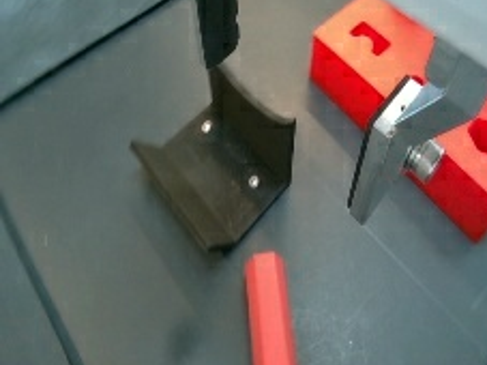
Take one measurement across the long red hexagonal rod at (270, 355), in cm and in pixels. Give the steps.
Actual span ≈ 3.1 cm
Opposite edges: (255, 357), (295, 352)
Span in pixels = √((295 - 255)² + (357 - 352)²) = 40 px
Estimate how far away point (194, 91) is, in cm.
40.5
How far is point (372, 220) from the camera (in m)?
0.330
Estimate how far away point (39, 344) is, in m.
0.259
